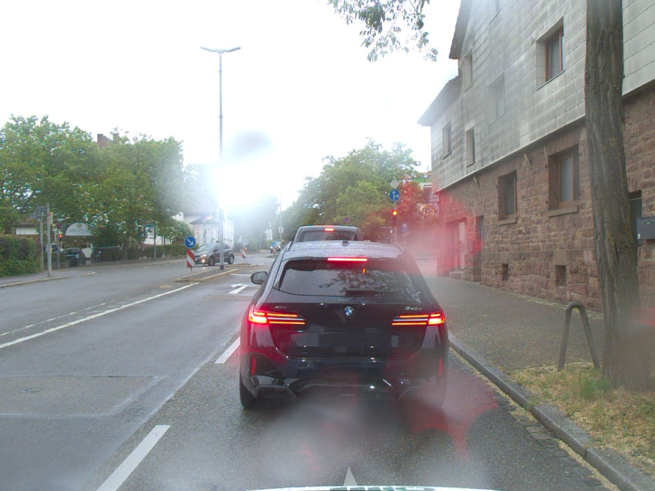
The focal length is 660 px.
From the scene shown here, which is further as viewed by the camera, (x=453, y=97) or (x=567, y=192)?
(x=453, y=97)

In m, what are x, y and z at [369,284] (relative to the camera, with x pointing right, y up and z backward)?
(0.34, -0.30, -5.29)

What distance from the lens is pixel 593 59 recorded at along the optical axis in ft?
19.6

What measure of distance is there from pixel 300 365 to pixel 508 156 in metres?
13.9

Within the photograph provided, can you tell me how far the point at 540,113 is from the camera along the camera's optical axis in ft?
48.7

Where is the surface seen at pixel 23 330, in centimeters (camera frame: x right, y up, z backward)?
(-507, -135, -1121)

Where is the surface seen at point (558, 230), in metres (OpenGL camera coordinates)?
(5.14, 0.32, -14.56)

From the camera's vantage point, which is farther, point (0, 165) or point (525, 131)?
point (0, 165)

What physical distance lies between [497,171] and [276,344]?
15112mm

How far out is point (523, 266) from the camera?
1669cm

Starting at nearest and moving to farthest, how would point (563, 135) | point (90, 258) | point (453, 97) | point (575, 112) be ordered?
point (575, 112) → point (563, 135) → point (453, 97) → point (90, 258)

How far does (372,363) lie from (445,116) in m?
20.7

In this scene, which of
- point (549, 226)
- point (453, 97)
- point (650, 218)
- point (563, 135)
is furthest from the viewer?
point (453, 97)

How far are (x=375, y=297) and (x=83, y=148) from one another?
55875 mm

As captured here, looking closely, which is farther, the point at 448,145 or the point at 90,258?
the point at 90,258

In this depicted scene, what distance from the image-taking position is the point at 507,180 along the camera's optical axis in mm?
18954

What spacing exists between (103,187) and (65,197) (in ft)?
15.9

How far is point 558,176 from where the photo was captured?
49.3 feet

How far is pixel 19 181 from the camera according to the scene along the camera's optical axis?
5209 cm

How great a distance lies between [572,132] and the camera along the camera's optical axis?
44.9 ft

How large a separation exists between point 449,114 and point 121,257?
41719 millimetres

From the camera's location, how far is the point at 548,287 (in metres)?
15.0

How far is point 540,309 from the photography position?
1313 centimetres
